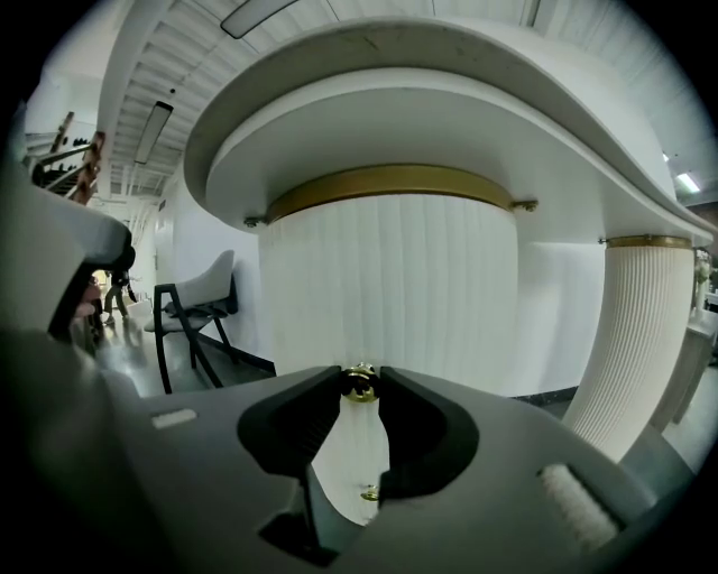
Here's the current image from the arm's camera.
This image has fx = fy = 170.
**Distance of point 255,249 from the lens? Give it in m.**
0.850

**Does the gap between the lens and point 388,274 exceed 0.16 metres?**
no

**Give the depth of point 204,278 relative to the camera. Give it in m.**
0.608

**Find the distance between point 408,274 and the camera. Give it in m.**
0.094

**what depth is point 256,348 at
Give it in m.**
0.952

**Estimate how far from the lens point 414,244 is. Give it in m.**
0.090

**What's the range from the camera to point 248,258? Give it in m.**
0.876

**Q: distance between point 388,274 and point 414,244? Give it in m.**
0.022

